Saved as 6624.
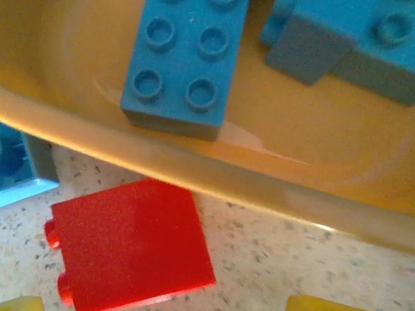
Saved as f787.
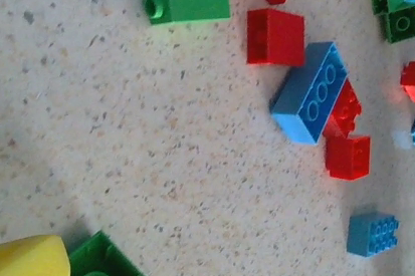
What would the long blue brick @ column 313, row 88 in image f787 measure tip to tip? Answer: ~6.8 centimetres
